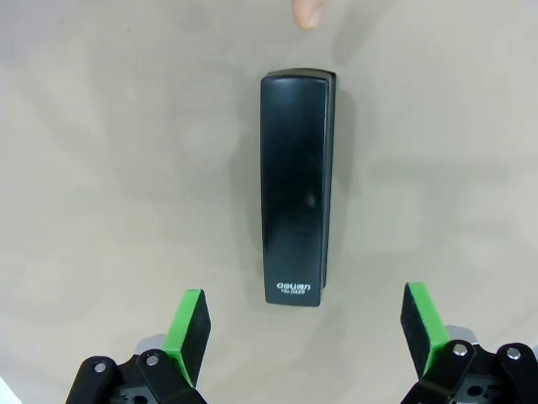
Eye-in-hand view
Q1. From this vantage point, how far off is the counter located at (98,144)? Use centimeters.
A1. Seen from the camera, the counter located at (98,144) lies at a depth of 20.7 cm.

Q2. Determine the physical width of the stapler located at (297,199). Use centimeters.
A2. A grasp on the stapler located at (297,199) requires a jaw opening of about 2.9 cm.

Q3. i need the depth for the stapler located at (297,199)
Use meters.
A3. The estimated depth of the stapler located at (297,199) from the camera is 0.154 m.

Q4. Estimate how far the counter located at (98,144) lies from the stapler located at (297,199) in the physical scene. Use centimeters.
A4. The distance from the stapler located at (297,199) to the counter located at (98,144) is 14.1 cm.

